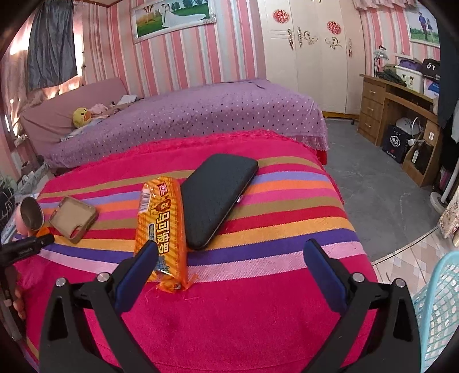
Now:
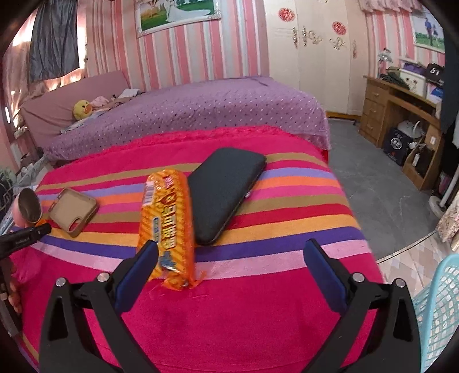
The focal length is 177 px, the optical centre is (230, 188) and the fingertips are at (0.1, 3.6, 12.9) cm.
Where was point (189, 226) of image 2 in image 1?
[182, 231]
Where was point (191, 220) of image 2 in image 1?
[184, 226]
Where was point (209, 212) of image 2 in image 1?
[202, 218]
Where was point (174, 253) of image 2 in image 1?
[167, 258]
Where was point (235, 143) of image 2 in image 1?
[228, 148]
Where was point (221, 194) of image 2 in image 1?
[214, 199]
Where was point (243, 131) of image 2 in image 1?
[237, 136]
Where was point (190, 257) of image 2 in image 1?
[183, 261]
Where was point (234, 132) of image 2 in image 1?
[228, 138]
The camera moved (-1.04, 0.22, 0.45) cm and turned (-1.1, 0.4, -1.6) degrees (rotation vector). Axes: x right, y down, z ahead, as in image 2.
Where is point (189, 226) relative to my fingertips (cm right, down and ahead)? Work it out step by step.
In image 1: (182, 231)
Lens distortion: small
With the camera's turn undone = (182, 231) rotated by (1.1, -0.4, 1.6) degrees = (180, 226)
Shift in x = 180 - 189 = -9 px, too small to triangulate
Depth by eye ≈ 15.5 cm
Right of the camera = (x - centre x) · depth / focal length = (189 - 230) · 15.5 / 177 = -3.6 cm
Down from the camera = (y - centre y) · depth / focal length = (226 - 188) · 15.5 / 177 = 3.3 cm
Offset = (right, down, depth) - fingertips = (-3.6, 3.3, 15.5) - (0.1, 3.6, 12.9) = (-3.7, -0.3, 2.6) cm
Would closing now pinch that exact spot? no
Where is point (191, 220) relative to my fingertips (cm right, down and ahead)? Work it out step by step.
In image 1: (184, 226)
Lens distortion: small
With the camera's turn undone = (184, 226) rotated by (1.1, -0.4, 1.6) degrees = (182, 221)
Shift in x = 182 - 191 = -9 px, too small to triangulate
Depth by eye ≈ 16.1 cm
Right of the camera = (x - centre x) · depth / focal length = (191 - 230) · 16.1 / 177 = -3.5 cm
Down from the camera = (y - centre y) · depth / focal length = (220 - 188) · 16.1 / 177 = 2.9 cm
Offset = (right, down, depth) - fingertips = (-3.5, 2.9, 16.1) - (0.1, 3.6, 12.9) = (-3.6, -0.7, 3.2) cm
Would closing now pinch that exact spot? no
